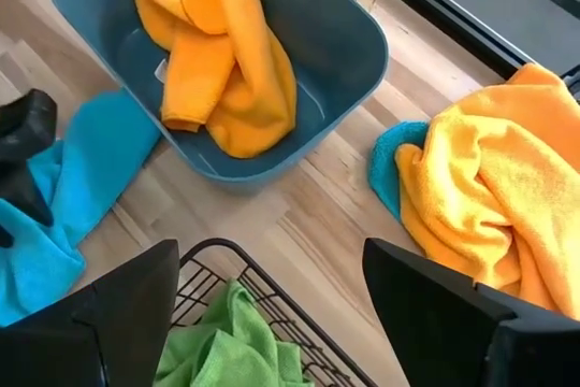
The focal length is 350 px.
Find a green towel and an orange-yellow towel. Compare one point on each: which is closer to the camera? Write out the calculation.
Green towel: at (222, 353), depth ≈ 25.6 cm
Orange-yellow towel: at (230, 82), depth ≈ 36.1 cm
Comparison: 25.6 < 36.1
Answer: green towel
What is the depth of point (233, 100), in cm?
36.0
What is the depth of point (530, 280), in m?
0.314
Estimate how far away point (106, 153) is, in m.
0.365
